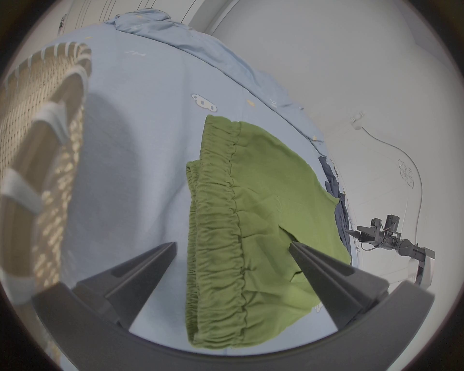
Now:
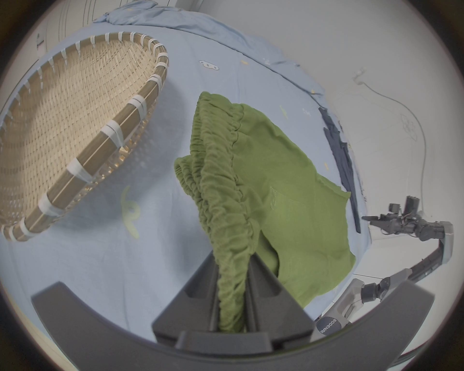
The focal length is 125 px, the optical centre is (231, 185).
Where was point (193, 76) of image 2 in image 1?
[173, 121]
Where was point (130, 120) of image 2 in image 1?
moved
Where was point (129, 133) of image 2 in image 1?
moved
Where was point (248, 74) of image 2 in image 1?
[254, 120]
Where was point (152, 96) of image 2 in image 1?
moved
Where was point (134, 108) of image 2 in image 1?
moved
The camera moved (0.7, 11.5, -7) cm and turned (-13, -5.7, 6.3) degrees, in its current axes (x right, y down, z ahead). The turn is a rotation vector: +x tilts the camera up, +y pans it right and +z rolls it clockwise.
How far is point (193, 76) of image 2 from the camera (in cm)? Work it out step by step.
Same point in image 1: (173, 121)
Lens distortion: too large to triangulate
Depth: about 19.3 cm
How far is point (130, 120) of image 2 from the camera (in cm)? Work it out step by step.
Same point in image 1: it moved, so can't triangulate
Depth: about 6.0 cm
